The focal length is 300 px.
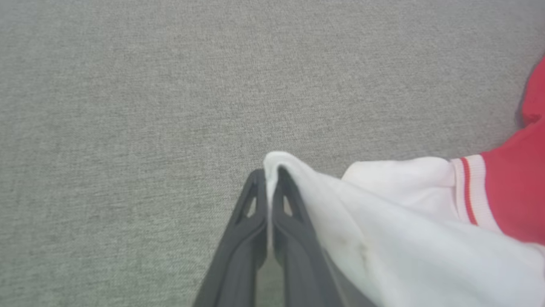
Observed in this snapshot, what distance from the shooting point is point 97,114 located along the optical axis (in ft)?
0.570

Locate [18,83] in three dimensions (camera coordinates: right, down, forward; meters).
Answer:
(-0.161, -0.044, 0.186)

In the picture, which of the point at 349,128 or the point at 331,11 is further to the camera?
the point at 331,11

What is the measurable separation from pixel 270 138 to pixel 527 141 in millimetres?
161

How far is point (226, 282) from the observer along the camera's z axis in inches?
2.48

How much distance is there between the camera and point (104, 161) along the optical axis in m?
0.157

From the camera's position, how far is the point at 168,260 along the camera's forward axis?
0.132m

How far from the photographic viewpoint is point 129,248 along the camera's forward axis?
13.4 cm

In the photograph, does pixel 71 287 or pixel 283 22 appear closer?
pixel 71 287

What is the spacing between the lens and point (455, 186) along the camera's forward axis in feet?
0.506

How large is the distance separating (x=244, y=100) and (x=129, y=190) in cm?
8.3

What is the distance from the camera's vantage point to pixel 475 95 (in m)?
0.198

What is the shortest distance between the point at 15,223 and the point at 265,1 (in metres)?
0.234

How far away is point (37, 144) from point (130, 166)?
0.182ft

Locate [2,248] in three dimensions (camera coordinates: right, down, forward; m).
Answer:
(-0.121, 0.043, 0.131)

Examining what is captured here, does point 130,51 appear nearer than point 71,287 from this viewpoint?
No

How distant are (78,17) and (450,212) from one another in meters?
0.291

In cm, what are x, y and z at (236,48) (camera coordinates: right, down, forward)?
(-2.6, -7.6, 21.3)

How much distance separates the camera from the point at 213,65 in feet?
0.660

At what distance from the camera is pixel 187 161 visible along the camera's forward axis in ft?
0.520

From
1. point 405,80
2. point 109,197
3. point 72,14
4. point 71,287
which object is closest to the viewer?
point 71,287

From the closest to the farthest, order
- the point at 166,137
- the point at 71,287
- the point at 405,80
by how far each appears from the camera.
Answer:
the point at 71,287 < the point at 166,137 < the point at 405,80

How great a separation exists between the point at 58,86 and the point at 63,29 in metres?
0.066
